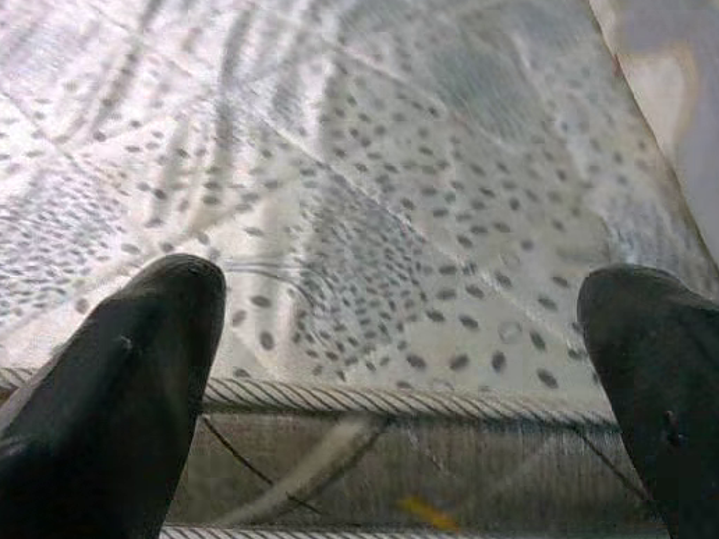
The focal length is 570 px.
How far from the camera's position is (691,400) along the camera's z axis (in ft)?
0.225

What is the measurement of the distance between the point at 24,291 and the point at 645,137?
34.7 cm

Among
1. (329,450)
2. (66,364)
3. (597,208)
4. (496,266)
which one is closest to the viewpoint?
(66,364)

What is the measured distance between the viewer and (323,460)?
0.717ft

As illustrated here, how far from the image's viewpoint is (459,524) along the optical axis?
0.233 metres

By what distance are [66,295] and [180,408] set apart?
190 millimetres

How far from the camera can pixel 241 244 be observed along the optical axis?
26.6 cm

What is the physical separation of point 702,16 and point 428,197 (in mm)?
177

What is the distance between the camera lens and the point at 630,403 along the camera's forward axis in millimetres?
84

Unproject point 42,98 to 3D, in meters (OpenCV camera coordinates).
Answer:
(-0.193, -0.105, 0.344)

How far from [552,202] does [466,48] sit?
0.167 meters

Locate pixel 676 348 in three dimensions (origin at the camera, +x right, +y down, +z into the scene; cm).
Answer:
(4.0, 1.0, 7.1)

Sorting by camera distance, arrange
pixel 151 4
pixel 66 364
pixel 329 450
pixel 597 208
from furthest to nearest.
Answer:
pixel 151 4 → pixel 597 208 → pixel 329 450 → pixel 66 364

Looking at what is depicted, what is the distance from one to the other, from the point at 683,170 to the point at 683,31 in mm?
88

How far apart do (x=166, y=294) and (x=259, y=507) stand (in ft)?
0.571

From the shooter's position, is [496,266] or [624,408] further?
[496,266]

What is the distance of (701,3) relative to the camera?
0.296 meters

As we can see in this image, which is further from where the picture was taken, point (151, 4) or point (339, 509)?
point (151, 4)

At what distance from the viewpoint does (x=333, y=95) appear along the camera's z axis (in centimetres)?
35.3

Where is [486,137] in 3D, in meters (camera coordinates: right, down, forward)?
(0.075, -0.078, 0.332)

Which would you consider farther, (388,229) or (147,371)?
(388,229)

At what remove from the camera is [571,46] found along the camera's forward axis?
16.27 inches

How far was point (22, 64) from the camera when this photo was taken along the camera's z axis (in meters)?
0.370
